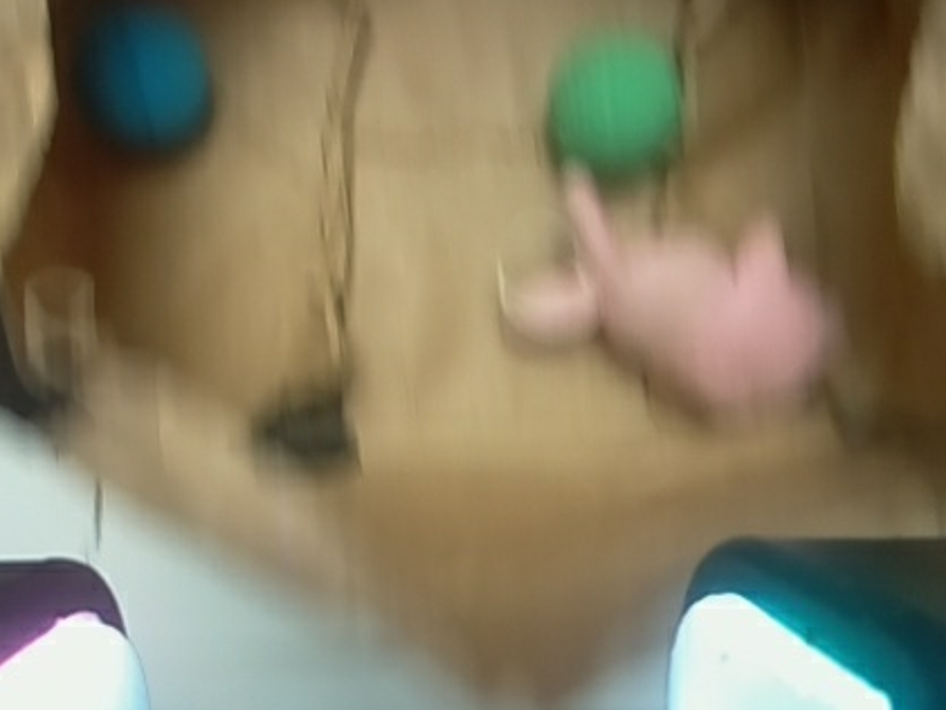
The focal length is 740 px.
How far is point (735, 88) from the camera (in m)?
0.23
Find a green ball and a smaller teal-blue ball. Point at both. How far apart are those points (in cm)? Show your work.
Green ball: at (619, 82), depth: about 21.8 cm
Smaller teal-blue ball: at (142, 70), depth: about 21.8 cm
Offset in the image plane: about 14.2 cm
Depth offset = 21.8 - 21.8 = 0.0 cm
Straight-line distance = sqrt(offset in the image plane^2 + depth offset^2) = sqrt(14.2^2 + 0.0^2) = 14.2 cm
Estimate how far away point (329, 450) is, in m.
0.23
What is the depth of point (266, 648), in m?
0.24
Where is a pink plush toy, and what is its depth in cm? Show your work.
Pixel: (733, 333)
Opposite edges: (576, 250), (828, 352)
Apparent size = sqrt((828 - 576)^2 + (352 - 250)^2) = 272 px
Real size: about 8.2 cm
Depth = focal length * real size / apparent size = 740 * 8.2 / 272 = 22.3 cm
